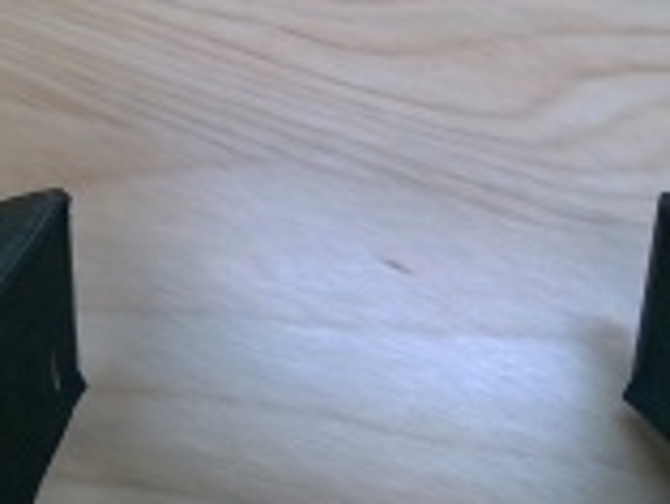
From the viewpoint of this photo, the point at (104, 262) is 119 millimeters away.
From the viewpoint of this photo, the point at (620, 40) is 132 millimeters away.
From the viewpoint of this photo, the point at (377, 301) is 116 millimeters away.
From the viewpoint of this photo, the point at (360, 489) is 106 millimeters away.
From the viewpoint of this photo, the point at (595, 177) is 123 millimeters away.
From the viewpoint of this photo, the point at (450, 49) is 133 millimeters away.
